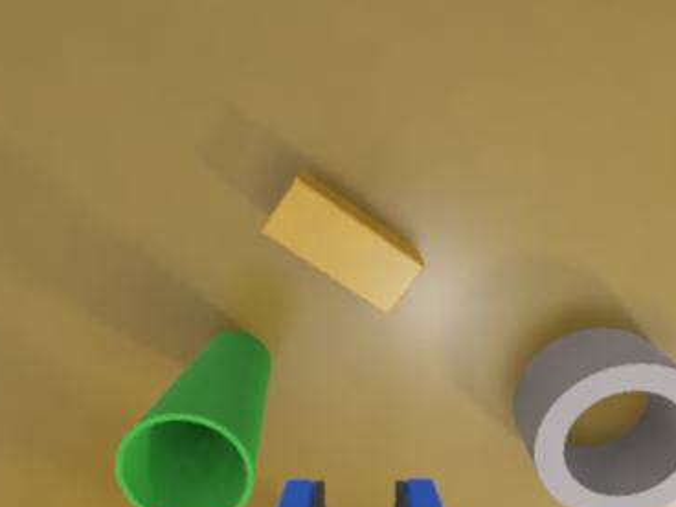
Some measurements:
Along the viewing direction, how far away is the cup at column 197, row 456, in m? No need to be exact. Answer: 0.29 m, roughly.
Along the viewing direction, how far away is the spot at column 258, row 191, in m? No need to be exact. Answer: 0.31 m, roughly.
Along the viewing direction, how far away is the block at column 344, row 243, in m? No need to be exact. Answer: 0.28 m, roughly.
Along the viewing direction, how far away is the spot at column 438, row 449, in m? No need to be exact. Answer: 0.36 m, roughly.
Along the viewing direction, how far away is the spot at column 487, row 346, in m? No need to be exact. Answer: 0.33 m, roughly.
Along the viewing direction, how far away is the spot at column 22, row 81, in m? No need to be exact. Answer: 0.30 m, roughly.
